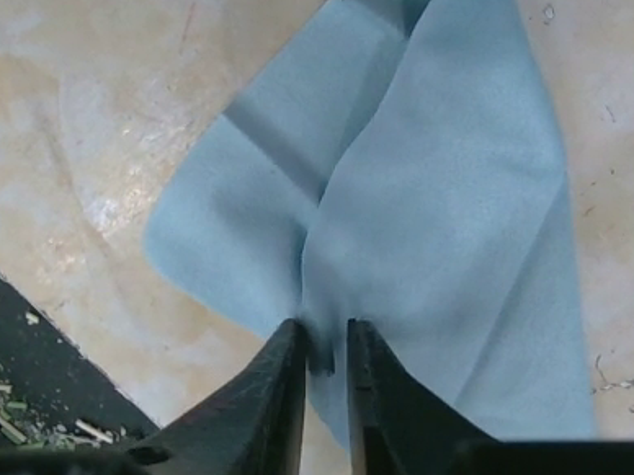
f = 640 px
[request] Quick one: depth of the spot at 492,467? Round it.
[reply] The spot at 492,467 sits about 3 centimeters away.
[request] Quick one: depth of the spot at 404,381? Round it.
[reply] The spot at 404,381 sits about 10 centimeters away.
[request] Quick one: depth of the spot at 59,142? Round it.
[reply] The spot at 59,142 sits about 14 centimeters away.
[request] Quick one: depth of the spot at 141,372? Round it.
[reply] The spot at 141,372 sits about 15 centimeters away.
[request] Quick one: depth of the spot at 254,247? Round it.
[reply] The spot at 254,247 sits about 15 centimeters away.
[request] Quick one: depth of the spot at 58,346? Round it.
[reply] The spot at 58,346 sits about 17 centimeters away.
